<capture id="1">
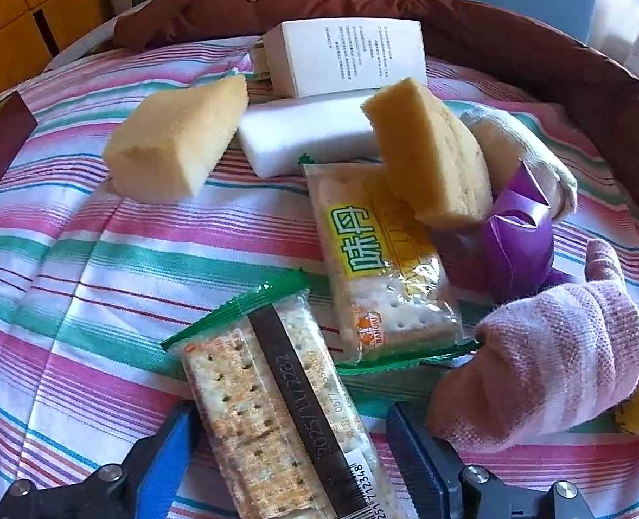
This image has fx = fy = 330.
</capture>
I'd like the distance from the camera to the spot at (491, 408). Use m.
0.085
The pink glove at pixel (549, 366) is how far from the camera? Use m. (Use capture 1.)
0.078
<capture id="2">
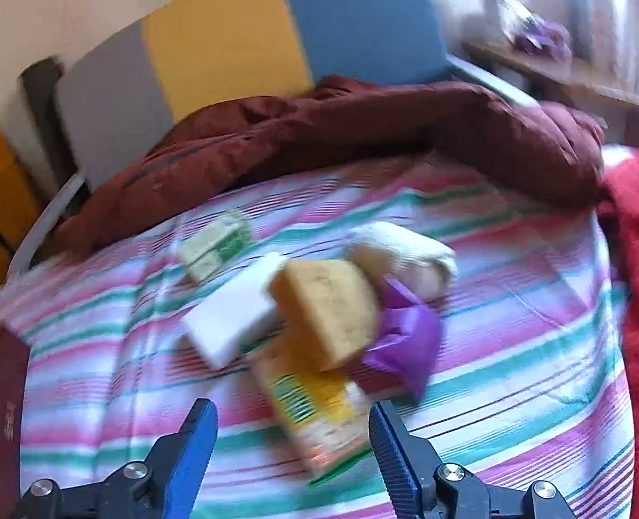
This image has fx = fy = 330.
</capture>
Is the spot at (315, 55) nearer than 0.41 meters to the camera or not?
no
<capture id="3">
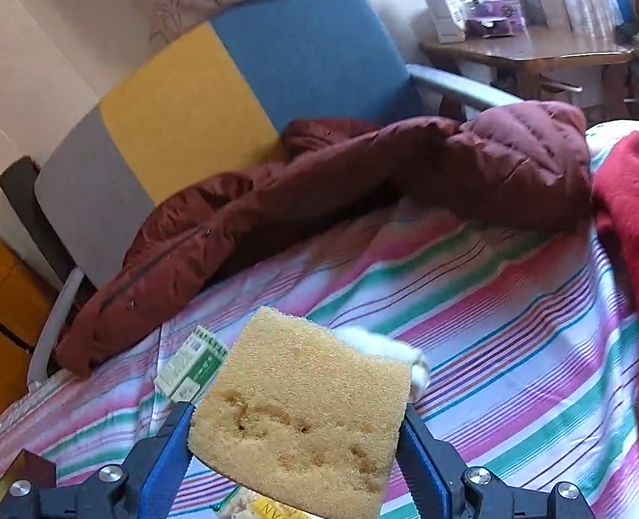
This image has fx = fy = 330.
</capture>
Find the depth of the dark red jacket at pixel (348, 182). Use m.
0.309
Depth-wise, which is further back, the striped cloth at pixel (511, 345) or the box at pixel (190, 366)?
box
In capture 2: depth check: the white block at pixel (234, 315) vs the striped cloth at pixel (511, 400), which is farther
white block
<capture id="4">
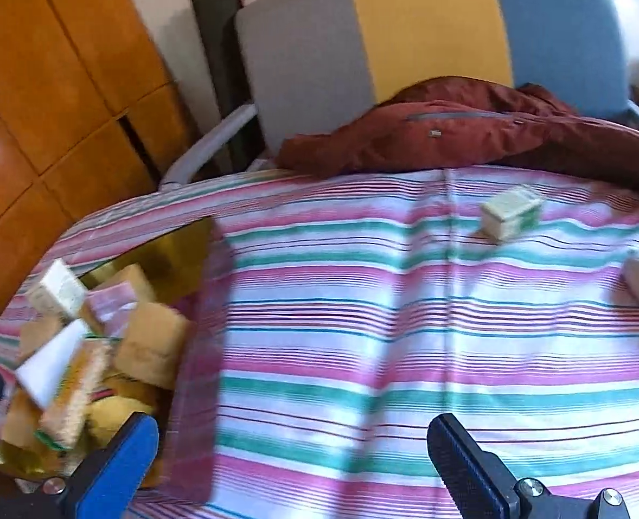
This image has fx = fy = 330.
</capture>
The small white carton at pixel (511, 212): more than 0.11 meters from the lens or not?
yes
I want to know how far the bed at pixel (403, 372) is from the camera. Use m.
0.214
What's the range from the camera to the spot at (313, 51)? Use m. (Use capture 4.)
0.816
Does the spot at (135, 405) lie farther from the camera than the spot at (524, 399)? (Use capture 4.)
yes
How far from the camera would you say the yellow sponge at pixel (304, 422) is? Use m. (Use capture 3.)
0.090
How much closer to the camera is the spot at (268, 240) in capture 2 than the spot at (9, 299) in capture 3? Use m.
0.621
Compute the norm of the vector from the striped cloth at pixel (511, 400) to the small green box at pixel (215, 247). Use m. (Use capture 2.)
0.260
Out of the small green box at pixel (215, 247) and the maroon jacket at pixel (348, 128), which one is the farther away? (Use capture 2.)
maroon jacket
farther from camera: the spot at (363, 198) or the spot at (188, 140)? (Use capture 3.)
spot at (188, 140)
